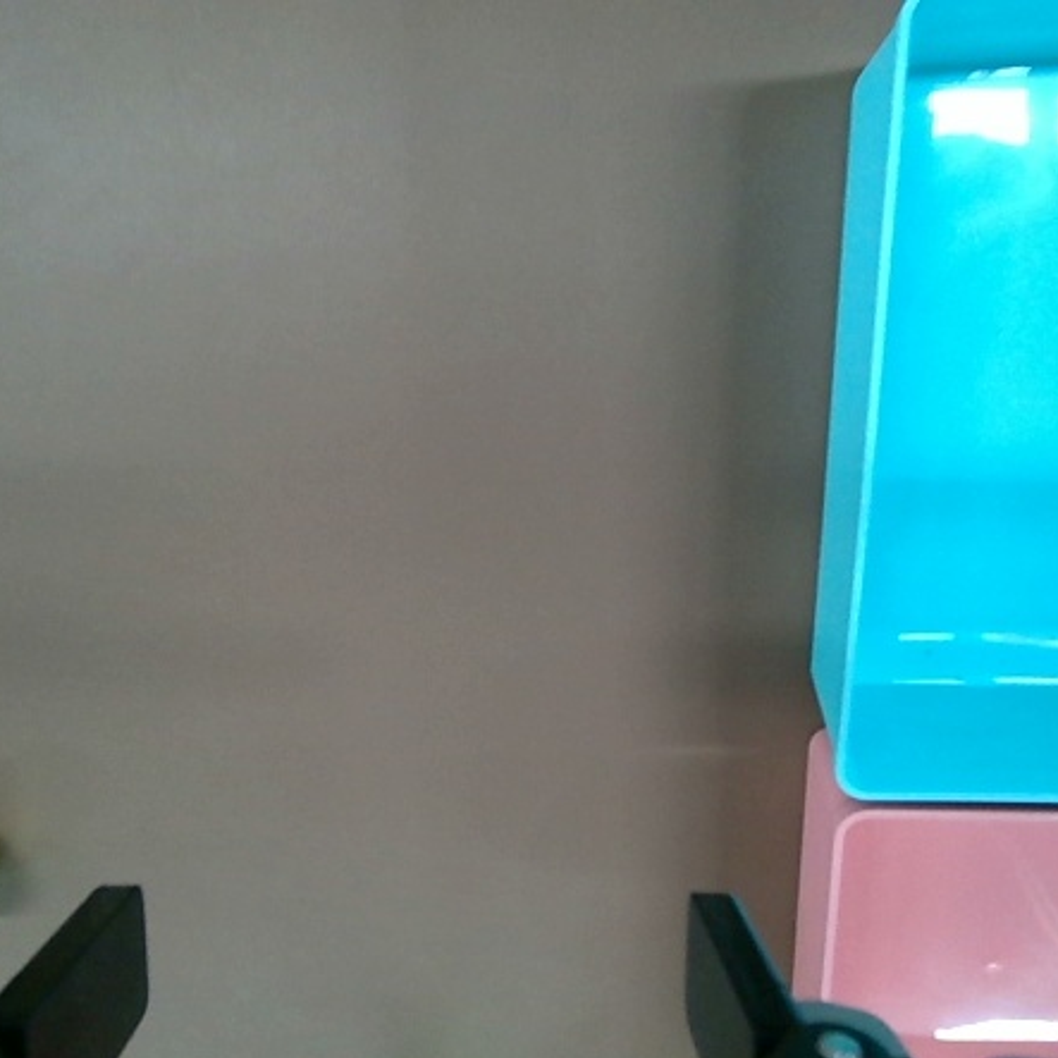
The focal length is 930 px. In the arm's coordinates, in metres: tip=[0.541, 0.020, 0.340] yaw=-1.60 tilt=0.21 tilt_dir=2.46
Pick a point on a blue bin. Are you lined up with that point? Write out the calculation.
Blue bin: pixel (1030, 619)
Spot straight below the gripper: (540, 509)
Gap right in the picture ≈ 0.257 m
Gap up in the picture ≈ -0.056 m
Picture right, in the arm's axes = (cos(yaw), sin(yaw)) = (cos(-1.60), sin(-1.60)) = (-0.029, -1.000)
Picture up, in the arm's axes = (-sin(yaw), cos(yaw)) = (1.000, -0.029)
Move = gap right × picture right + gap up × picture up = 0.257 × (-0.029, -1.000) + (-0.056) × (1.000, -0.029) = (-0.063, -0.255) m
Target = tip + move = (0.541, 0.020) + (-0.063, -0.255) = (0.478, -0.235) m
Distance to move = √((-0.063)² + (-0.255)²) = 0.263 m
Lined up (within 0.02 m)? 0.263 ≥ 0.02, so no
